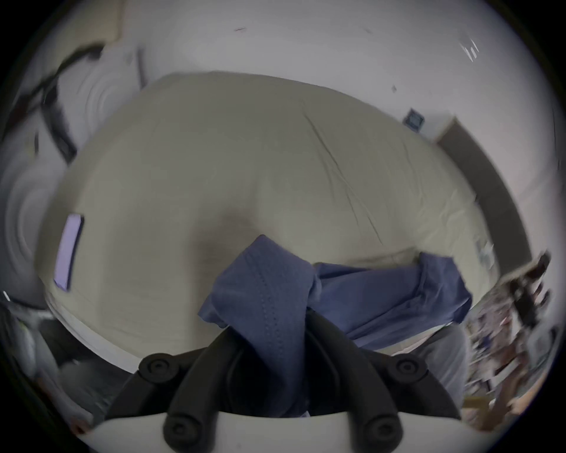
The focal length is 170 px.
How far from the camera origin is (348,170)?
1.119 feet

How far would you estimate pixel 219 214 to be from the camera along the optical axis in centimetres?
26.4

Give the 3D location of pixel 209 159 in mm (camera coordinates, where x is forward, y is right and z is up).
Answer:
(315, -156, 144)

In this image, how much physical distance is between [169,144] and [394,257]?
22.45 inches

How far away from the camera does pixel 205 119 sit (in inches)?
15.27

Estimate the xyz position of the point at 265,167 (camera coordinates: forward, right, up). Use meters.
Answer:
(0.316, -0.035, 0.118)

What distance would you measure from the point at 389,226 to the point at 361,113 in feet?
1.660

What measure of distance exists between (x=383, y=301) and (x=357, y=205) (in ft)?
0.599

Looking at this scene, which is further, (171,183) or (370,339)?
(171,183)

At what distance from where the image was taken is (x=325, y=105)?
49.9cm

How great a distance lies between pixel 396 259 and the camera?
10.24 inches

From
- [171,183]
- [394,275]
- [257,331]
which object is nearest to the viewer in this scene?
[257,331]

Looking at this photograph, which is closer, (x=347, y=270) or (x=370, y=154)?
(x=347, y=270)

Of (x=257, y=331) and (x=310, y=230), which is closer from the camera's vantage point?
(x=257, y=331)

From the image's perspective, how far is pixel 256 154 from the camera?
33.1cm

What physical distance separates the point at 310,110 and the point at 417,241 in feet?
1.597

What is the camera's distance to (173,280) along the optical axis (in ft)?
0.690

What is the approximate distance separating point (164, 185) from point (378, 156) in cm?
52.2

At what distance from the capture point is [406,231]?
0.954 ft

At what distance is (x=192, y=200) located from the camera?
10.59 inches

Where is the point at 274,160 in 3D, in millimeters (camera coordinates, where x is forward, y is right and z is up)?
(328, -18, 138)

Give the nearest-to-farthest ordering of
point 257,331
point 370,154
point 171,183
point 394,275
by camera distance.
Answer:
point 257,331, point 394,275, point 171,183, point 370,154

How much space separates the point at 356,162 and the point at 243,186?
0.267 meters
